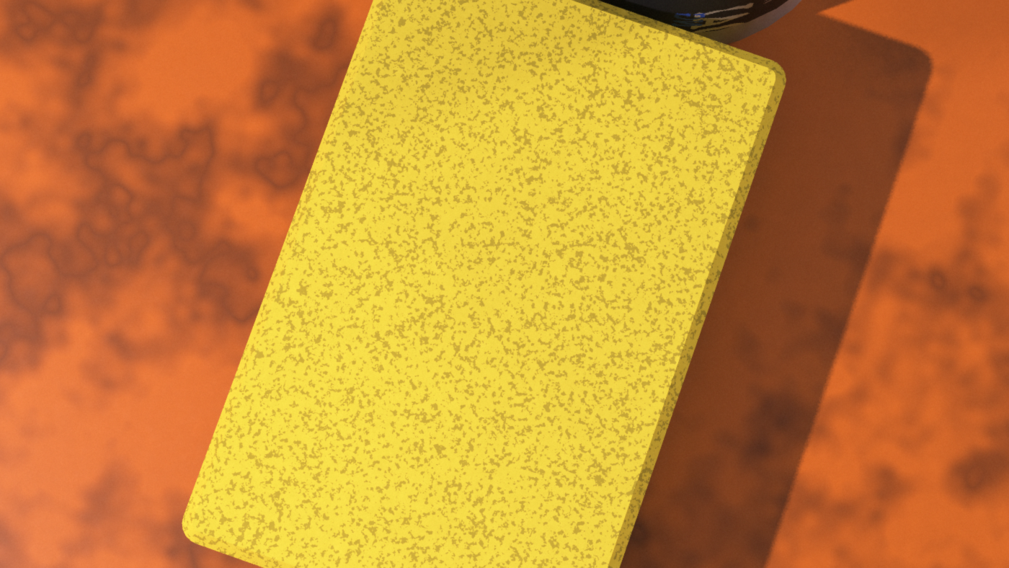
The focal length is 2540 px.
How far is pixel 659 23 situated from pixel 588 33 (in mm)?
13

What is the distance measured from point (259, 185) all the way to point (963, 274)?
0.436 feet

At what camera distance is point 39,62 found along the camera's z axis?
1.573ft

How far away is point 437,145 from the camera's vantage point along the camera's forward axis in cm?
43.8

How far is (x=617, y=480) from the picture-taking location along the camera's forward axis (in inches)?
16.93

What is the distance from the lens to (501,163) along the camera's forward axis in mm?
437

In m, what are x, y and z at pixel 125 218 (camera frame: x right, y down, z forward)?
(-0.071, -0.012, 0.476)

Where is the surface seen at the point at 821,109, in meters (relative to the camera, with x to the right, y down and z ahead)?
(0.060, -0.033, 0.479)

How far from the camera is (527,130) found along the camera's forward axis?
0.44m

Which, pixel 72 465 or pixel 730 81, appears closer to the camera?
pixel 730 81

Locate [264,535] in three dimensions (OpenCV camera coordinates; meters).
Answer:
(-0.041, 0.042, 0.429)

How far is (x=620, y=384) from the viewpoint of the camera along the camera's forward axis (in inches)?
17.02

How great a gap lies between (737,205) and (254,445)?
0.09 metres

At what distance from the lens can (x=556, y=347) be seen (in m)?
0.43

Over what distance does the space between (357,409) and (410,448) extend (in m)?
0.01

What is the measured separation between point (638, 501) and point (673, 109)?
68mm

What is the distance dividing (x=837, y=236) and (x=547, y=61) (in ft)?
0.24

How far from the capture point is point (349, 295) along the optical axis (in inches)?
17.09

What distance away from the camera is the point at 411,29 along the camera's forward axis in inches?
17.34

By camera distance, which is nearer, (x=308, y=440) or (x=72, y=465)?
(x=308, y=440)
